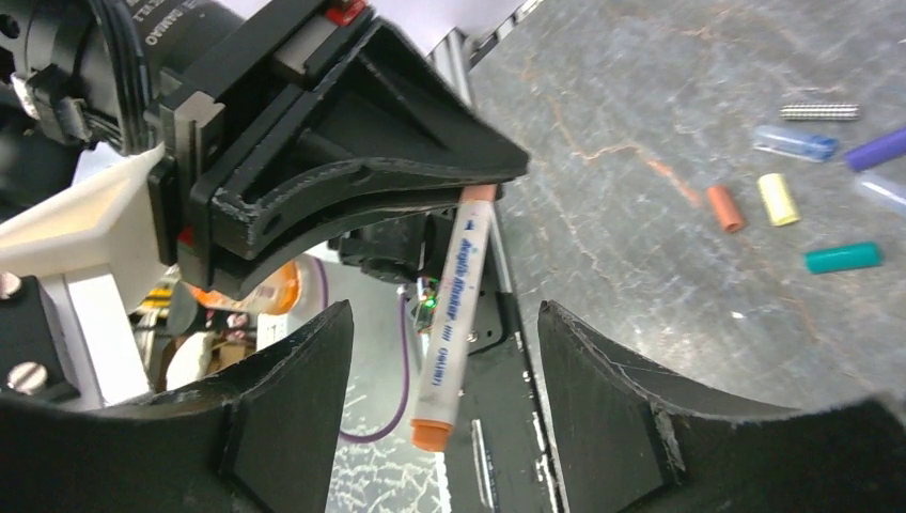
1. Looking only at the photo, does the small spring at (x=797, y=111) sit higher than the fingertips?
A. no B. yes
B
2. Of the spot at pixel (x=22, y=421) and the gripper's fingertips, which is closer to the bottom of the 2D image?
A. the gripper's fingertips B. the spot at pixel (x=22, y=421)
B
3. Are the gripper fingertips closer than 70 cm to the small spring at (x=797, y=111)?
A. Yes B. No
A
